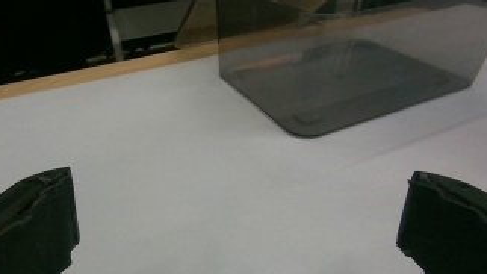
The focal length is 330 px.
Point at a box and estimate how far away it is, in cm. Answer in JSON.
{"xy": [338, 55], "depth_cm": 23.1}
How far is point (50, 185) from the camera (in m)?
0.080
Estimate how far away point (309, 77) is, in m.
0.243
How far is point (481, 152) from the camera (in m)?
0.253
